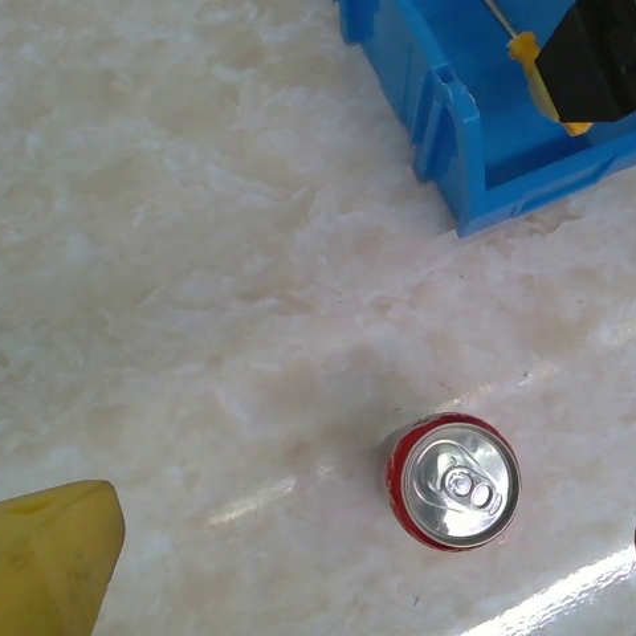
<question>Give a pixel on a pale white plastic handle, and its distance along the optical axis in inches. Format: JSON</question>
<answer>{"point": null, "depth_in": null}</answer>
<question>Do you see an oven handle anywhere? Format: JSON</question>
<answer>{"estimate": false}</answer>
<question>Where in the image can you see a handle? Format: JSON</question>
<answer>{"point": [524, 49]}</answer>
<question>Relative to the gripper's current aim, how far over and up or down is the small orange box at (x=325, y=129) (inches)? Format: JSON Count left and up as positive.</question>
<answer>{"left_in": null, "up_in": null}</answer>
